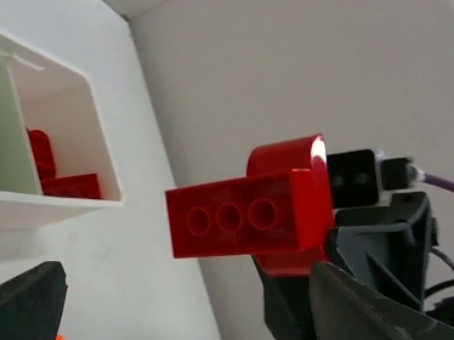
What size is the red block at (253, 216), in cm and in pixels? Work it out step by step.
Physical size ~ 6.4 cm
Edges: (171, 228), (318, 207)
Size in pixels = sqrt((318 - 171)**2 + (228 - 207)**2) = 148 px
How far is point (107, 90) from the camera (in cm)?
72.3
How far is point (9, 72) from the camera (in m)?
0.39
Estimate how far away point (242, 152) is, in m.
0.87
